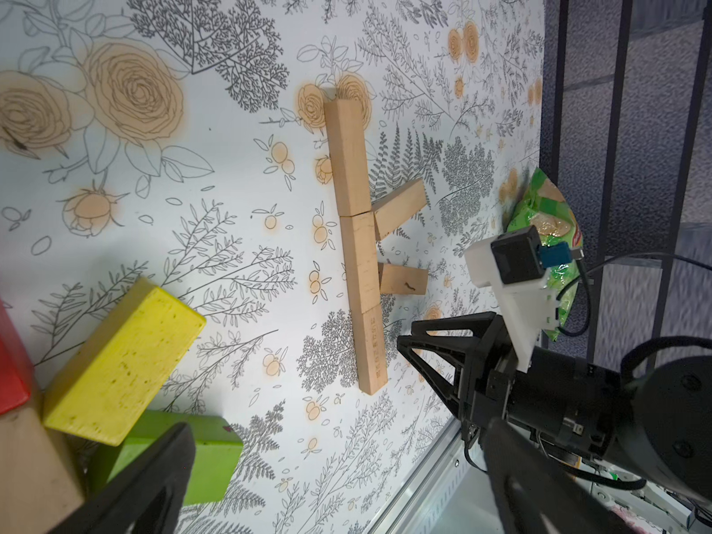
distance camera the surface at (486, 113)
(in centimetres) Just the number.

40

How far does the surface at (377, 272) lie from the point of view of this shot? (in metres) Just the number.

0.26

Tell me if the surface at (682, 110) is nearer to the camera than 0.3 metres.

no

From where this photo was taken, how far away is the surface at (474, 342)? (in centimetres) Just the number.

26

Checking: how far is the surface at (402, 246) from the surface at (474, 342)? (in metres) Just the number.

0.10

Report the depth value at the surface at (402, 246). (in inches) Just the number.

12

